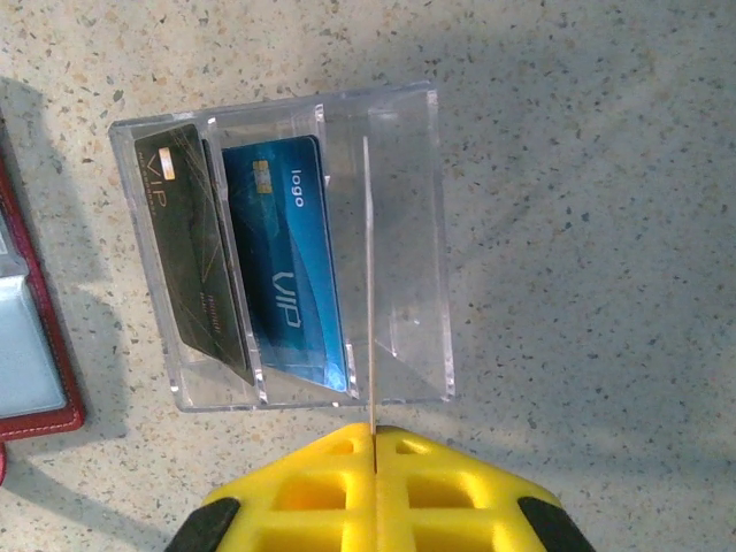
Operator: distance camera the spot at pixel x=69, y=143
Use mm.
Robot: 180mm
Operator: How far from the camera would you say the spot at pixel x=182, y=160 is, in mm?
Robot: 150mm
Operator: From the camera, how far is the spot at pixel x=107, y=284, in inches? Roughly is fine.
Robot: 8in
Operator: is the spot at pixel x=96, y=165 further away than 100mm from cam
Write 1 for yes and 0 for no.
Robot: 1
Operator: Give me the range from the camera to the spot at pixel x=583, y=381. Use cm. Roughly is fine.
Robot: 23cm
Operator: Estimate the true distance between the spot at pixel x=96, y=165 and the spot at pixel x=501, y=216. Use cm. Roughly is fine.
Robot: 17cm
